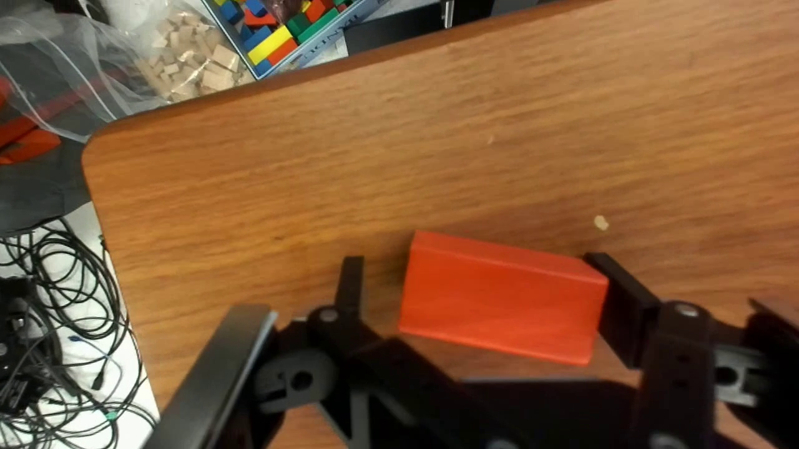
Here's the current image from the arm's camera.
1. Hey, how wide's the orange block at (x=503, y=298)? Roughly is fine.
Best guess: 0.03 m.
